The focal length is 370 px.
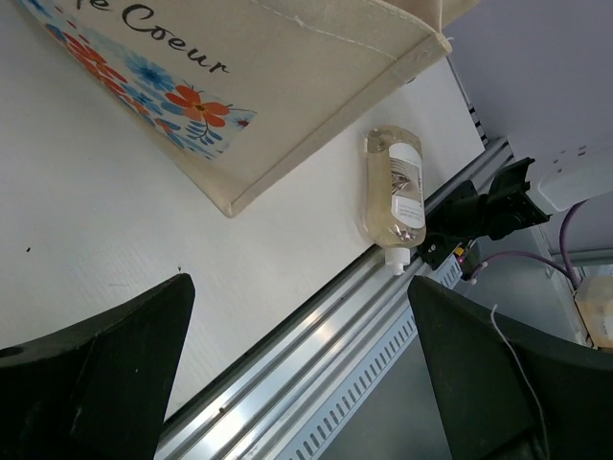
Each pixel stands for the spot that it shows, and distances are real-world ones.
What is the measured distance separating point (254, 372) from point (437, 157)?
45.0 centimetres

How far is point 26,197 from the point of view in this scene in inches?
10.97

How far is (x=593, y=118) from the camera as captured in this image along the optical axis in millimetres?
667

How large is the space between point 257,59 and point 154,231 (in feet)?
0.65

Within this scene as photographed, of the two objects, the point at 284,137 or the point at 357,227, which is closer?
the point at 284,137

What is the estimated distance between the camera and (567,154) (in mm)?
432

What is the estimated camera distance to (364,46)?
17.3 cm

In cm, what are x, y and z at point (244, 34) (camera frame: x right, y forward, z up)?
(-3.1, 17.9, 9.6)

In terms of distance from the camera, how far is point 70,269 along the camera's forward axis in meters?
0.29

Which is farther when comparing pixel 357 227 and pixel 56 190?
pixel 357 227

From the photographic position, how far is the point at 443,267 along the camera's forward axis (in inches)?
22.69

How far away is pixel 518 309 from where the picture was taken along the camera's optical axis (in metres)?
0.70

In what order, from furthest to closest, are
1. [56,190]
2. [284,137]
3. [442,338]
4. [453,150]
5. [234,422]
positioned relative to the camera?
[453,150] > [234,422] > [56,190] > [284,137] > [442,338]

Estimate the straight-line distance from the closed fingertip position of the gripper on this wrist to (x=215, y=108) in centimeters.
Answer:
14.9

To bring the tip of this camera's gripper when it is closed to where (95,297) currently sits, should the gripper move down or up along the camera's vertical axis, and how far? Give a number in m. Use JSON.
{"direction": "down", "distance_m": 0.032}

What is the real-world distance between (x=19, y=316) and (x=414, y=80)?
605mm

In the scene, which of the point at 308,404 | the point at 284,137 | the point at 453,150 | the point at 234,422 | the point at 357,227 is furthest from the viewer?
the point at 453,150

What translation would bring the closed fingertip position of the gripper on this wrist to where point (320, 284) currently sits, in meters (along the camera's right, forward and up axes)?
(0.016, 0.284, -0.039)

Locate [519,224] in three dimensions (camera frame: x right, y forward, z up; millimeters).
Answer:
(274, 480, 11)

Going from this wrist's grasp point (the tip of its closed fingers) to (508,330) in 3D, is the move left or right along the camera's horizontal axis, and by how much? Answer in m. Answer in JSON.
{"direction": "right", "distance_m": 0.049}

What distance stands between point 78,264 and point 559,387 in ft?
1.05

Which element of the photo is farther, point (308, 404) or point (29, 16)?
point (308, 404)

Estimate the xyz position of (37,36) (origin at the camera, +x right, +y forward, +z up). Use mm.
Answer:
(-219, 299, 159)

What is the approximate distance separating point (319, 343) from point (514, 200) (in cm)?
30.3

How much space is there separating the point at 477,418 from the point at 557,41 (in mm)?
782

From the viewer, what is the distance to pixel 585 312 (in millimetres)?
878

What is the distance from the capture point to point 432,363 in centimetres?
12.3
